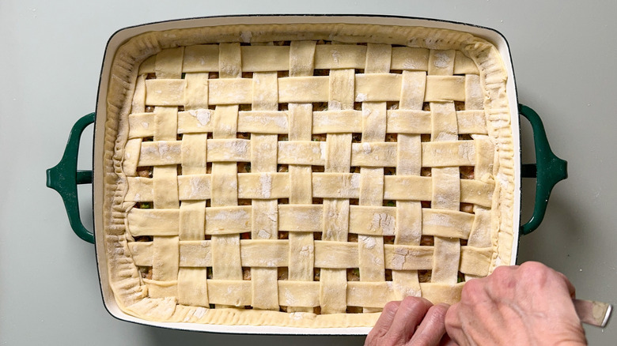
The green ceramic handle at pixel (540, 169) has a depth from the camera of 49 cm.
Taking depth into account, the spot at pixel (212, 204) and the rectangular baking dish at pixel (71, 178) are 11 cm apart.
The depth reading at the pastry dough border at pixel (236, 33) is 50 cm.
